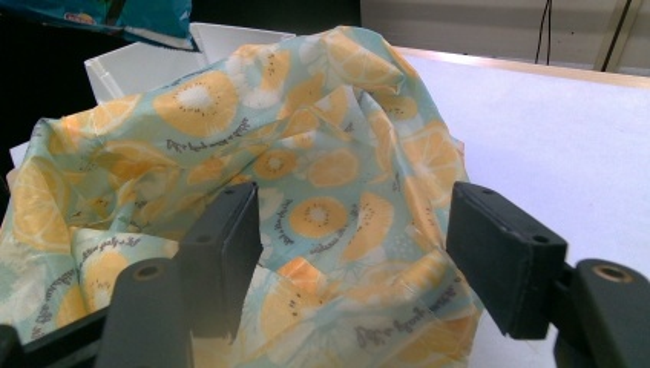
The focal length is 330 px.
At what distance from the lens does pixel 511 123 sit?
32.2 centimetres

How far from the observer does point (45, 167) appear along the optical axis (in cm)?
19.3

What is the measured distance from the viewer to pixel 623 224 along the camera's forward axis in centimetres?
21.4

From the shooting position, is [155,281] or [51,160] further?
[51,160]

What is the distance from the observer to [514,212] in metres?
0.080

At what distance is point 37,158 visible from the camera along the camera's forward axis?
192 millimetres

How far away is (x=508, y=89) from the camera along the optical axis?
373mm

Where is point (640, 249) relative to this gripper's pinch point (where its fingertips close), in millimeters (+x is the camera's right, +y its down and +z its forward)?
(181, 33, 87)

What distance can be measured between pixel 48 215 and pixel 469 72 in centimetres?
44.2

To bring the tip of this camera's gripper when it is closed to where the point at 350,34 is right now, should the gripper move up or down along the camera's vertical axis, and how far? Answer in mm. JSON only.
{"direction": "up", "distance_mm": 105}

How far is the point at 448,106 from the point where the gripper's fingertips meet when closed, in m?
0.300

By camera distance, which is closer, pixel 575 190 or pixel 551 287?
pixel 551 287

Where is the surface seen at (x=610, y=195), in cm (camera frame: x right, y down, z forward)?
(20.2, 0.8, 23.3)

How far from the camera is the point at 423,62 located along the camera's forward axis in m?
0.472

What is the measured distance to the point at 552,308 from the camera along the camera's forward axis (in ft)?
0.225

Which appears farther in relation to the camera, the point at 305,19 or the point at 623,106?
the point at 305,19

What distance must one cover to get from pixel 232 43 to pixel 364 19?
1.403 metres

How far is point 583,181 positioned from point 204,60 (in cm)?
59.7

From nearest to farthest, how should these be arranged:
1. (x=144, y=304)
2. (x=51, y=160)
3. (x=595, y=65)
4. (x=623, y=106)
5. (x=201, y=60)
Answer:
(x=144, y=304) < (x=51, y=160) < (x=623, y=106) < (x=201, y=60) < (x=595, y=65)

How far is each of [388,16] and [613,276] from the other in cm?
179.7

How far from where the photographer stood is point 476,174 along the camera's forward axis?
276 millimetres

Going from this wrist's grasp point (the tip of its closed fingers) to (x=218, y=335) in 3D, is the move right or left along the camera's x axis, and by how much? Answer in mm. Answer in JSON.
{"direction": "left", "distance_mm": 33}

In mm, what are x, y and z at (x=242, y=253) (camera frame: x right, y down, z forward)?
(-21, 18, 85)

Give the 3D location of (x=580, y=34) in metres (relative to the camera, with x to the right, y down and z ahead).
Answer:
(0.938, -0.547, 1.213)

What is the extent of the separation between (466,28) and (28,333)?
5.494 ft

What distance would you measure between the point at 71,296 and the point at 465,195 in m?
0.185

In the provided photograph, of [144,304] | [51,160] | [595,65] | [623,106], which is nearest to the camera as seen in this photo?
[144,304]
